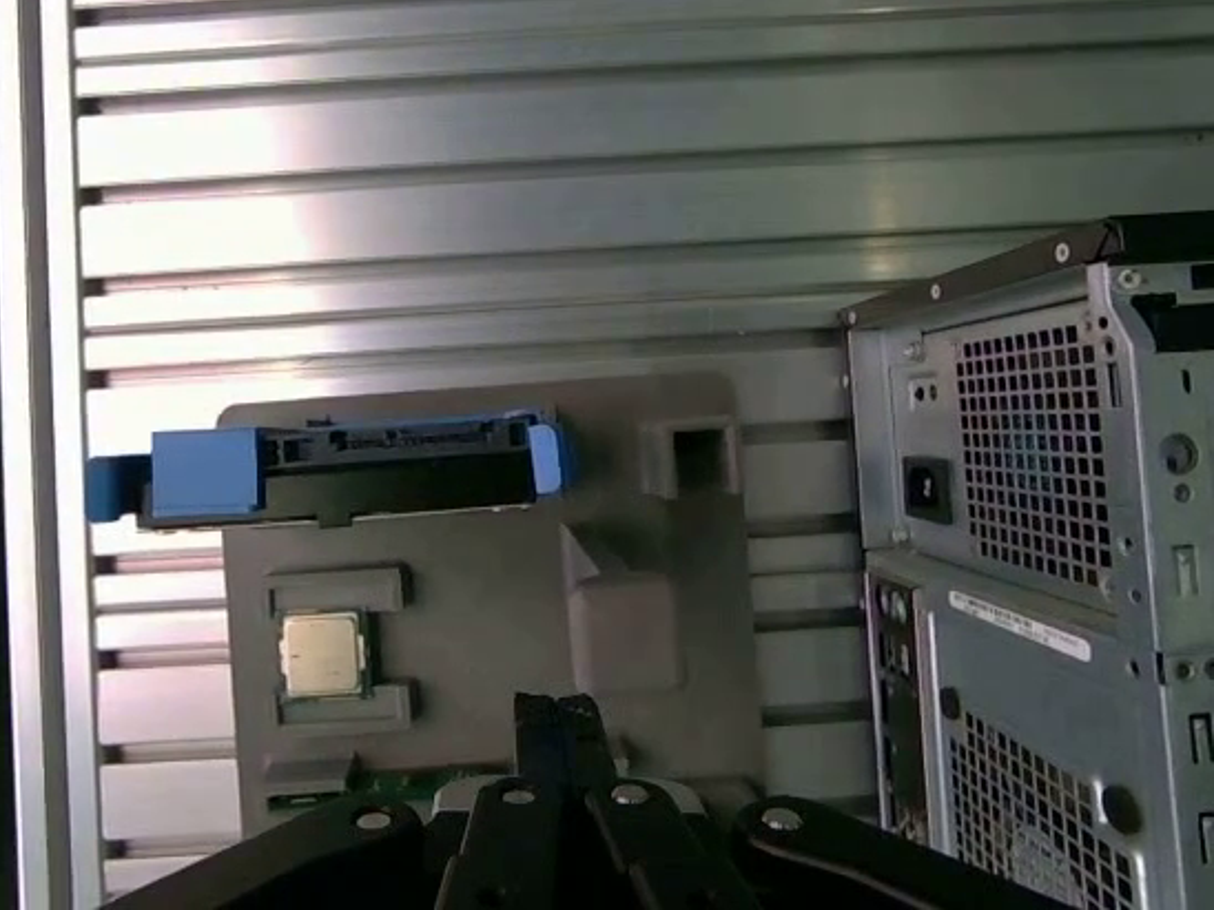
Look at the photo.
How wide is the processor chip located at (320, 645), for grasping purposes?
3.3 cm.

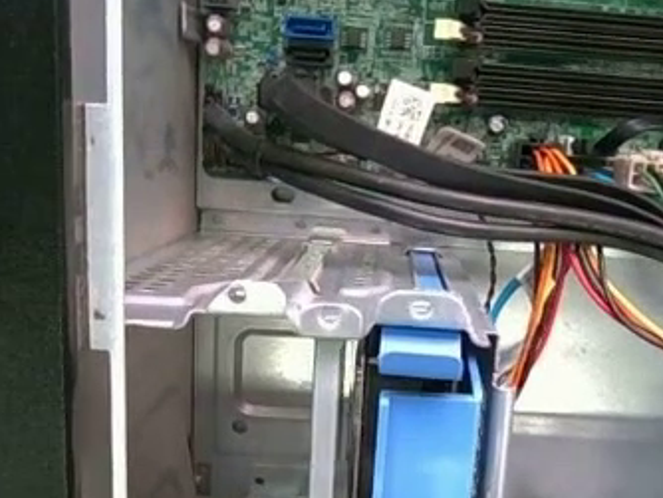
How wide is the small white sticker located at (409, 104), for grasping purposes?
1.3 cm.

